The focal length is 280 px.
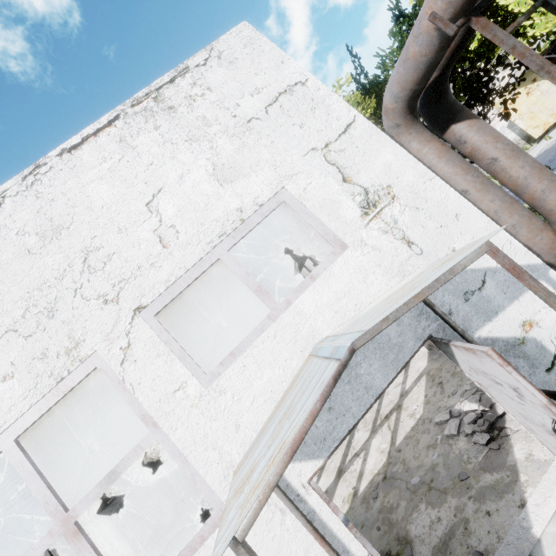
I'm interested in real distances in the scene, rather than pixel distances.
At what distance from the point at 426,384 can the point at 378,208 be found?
550 cm

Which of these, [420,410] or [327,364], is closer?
[327,364]

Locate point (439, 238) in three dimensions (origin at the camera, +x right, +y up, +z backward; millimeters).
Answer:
(2346, 575, -4047)

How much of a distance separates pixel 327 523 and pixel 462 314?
3.07 metres

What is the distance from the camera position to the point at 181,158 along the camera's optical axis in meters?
4.21

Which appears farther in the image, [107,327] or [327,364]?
[107,327]

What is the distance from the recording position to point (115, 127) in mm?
4293

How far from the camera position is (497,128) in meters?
23.3

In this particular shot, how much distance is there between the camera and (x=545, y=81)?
19234mm

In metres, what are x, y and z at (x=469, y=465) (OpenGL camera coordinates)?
(3.08, -3.01, -4.47)

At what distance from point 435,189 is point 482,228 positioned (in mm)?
878

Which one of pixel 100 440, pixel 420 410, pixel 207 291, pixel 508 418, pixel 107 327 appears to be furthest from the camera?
pixel 100 440

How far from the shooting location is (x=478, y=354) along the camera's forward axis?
274cm

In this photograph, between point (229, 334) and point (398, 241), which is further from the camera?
point (229, 334)

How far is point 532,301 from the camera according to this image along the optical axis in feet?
12.7

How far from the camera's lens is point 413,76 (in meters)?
4.19

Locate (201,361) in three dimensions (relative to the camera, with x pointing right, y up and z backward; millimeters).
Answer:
(-5747, -6267, -20781)

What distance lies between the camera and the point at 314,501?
125 inches

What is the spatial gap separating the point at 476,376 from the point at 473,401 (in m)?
2.66

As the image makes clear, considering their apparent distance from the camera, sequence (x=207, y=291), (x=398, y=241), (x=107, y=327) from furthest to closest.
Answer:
1. (x=207, y=291)
2. (x=398, y=241)
3. (x=107, y=327)

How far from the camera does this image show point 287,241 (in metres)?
11.1

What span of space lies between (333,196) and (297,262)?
26.4 feet

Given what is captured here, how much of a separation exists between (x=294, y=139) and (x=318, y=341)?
10.2 ft
